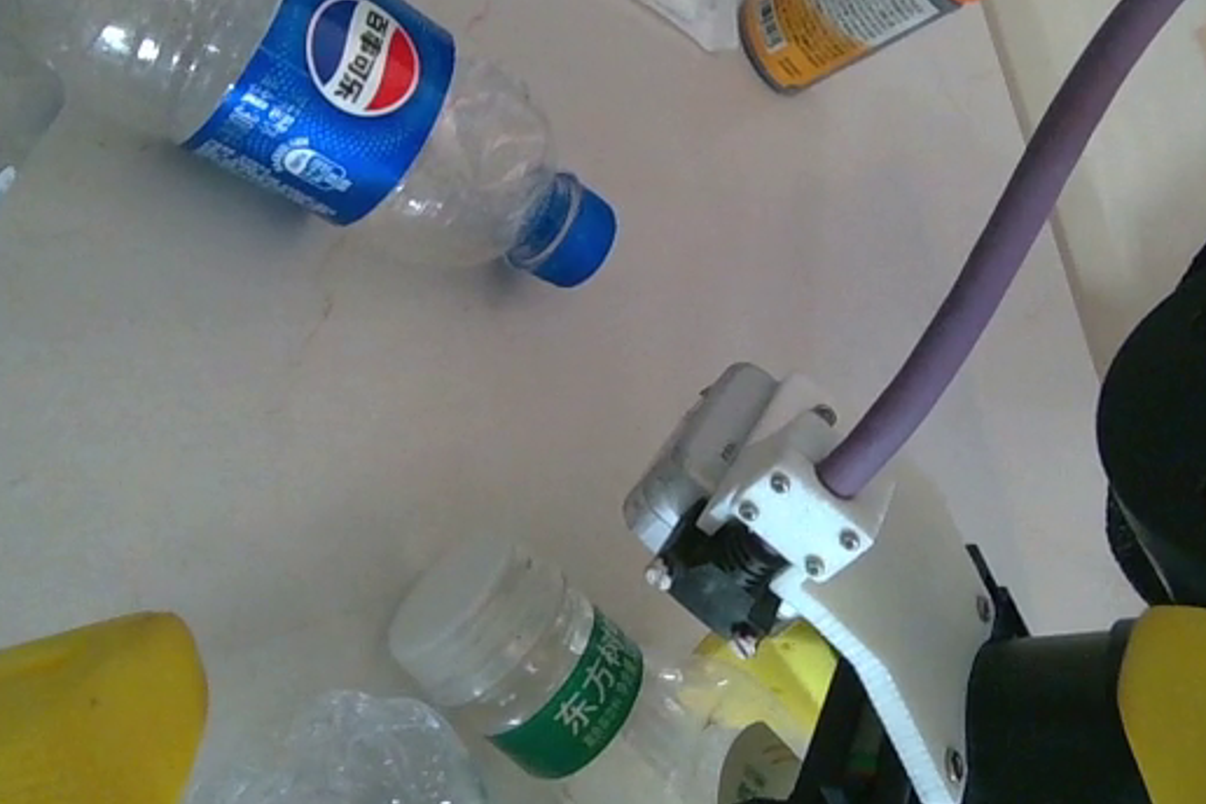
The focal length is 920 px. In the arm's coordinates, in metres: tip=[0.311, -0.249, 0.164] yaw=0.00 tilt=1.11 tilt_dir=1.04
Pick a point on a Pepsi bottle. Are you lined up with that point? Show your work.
Pepsi bottle: at (351, 73)
Going straight down, the gripper lands at: (154, 702)
Error right in the image ≈ -0.004 m
Error up in the image ≈ 0.125 m
Image right, in the arm's axes = (cos(yaw), sin(yaw)) = (cos(0.00), sin(0.00)) = (1.000, 0.000)
Image up, in the arm's axes = (-sin(yaw), cos(yaw)) = (0.000, 1.000)
Move = error right · image right + error up · image up = -0.004 · (1.000, 0.000) + 0.125 · (0.000, 1.000) = (-0.004, 0.125) m
New position = tip + move = (0.311, -0.249) + (-0.004, 0.125) = (0.307, -0.124) m
Length of the move = √((-0.004)² + 0.125²) = 0.125 m
Lined up (within 0.02 m)? 0.125 ≥ 0.02, so no
